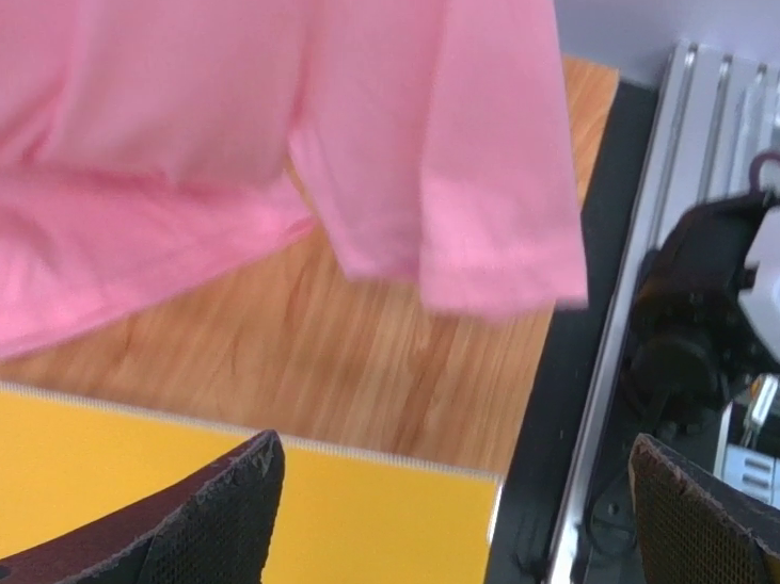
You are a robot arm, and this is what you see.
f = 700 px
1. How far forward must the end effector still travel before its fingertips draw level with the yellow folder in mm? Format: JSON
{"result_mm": 81}
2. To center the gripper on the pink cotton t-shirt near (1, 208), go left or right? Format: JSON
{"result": "left"}
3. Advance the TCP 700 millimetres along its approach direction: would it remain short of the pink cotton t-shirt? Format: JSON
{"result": false}
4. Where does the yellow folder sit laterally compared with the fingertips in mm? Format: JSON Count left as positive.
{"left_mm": 201}
